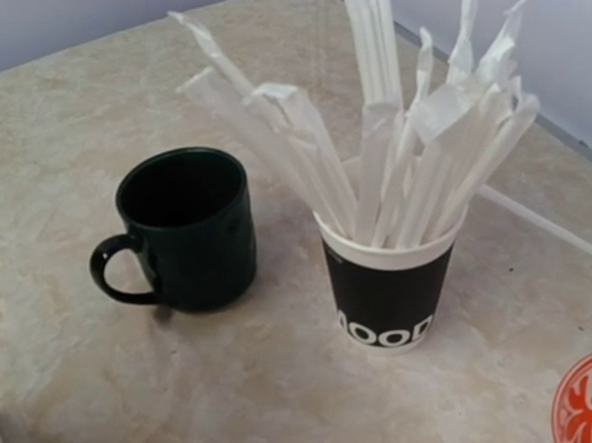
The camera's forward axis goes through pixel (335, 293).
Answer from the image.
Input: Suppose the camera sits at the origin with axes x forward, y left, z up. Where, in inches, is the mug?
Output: (18.2, 4.5, 2.6)
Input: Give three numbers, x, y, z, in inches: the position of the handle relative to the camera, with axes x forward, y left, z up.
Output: (15.2, 5.6, 1.2)
